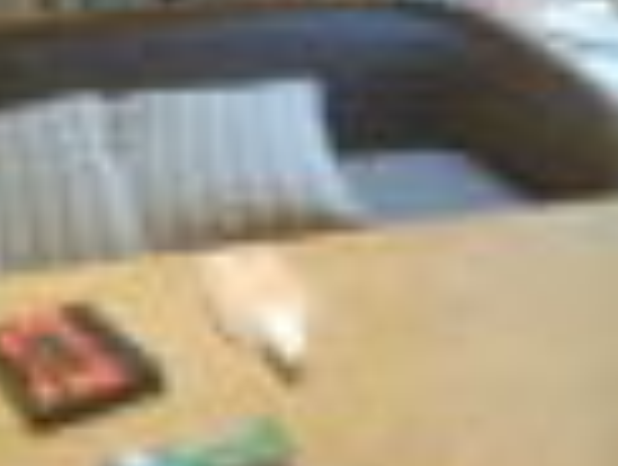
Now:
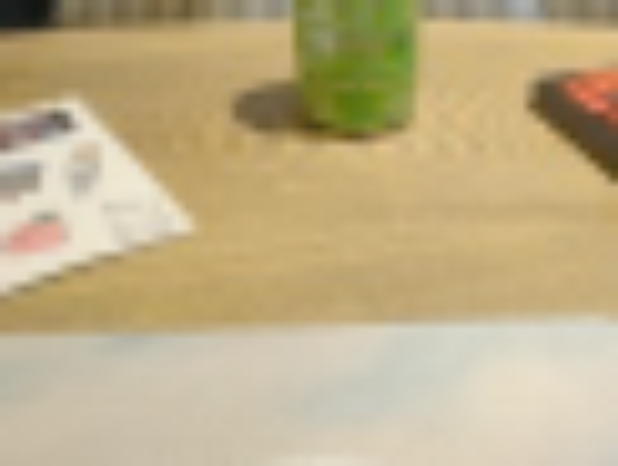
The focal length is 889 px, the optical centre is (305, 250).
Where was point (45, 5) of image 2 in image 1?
out of view
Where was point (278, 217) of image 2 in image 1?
out of view
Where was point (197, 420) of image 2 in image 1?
out of view
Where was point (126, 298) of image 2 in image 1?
out of view
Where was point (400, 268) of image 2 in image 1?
out of view
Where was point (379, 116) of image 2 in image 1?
out of view
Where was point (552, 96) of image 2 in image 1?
out of view
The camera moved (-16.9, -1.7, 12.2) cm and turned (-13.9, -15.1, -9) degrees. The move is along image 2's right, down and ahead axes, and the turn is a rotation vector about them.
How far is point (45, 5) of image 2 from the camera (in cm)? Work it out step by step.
Match in image 1: out of view, so can't triangulate
Estimated depth: about 111.6 cm
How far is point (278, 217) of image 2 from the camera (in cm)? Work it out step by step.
Match in image 1: out of view, so can't triangulate
Estimated depth: about 35.3 cm
